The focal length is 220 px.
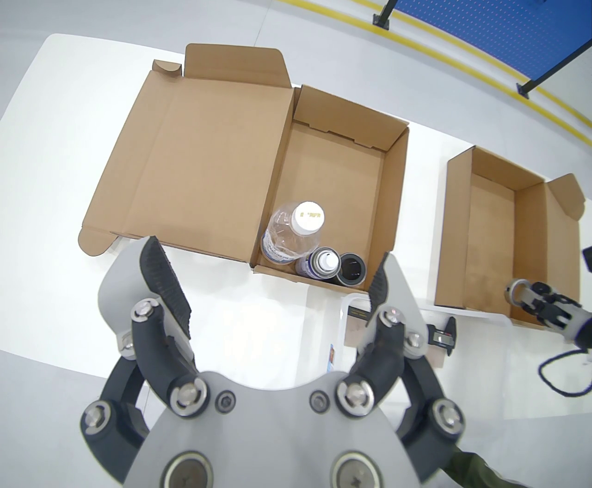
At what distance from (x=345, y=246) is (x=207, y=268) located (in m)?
0.248

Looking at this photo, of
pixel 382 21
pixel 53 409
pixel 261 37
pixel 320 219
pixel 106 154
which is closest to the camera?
pixel 320 219

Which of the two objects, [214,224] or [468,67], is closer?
[214,224]

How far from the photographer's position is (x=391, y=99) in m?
1.496

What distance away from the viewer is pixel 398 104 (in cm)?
150.0

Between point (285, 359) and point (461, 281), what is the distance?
331 mm

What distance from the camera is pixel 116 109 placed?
38.2cm

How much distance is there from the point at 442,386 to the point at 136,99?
774 mm

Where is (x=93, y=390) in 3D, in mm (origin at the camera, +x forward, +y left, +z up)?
(943, 859, -658)

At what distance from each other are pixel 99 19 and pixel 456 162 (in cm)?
212.0

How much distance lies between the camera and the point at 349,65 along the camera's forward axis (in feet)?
4.891

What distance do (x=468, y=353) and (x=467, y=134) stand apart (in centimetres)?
185.8

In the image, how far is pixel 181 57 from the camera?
41.5 cm

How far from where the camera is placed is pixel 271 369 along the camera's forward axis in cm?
36.3

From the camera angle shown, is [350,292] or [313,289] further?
[313,289]

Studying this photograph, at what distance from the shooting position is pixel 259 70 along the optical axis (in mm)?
356

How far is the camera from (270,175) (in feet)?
1.112

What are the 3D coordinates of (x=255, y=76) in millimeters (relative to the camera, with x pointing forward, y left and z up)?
(364, 42, 289)

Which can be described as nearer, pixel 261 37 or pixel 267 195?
pixel 267 195

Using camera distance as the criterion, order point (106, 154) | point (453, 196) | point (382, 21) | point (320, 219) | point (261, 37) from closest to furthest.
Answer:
1. point (320, 219)
2. point (106, 154)
3. point (453, 196)
4. point (261, 37)
5. point (382, 21)

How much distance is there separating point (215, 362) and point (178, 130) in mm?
387

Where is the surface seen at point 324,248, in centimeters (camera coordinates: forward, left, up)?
(30.3, -6.0, -0.3)

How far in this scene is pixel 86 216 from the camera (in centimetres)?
33.2
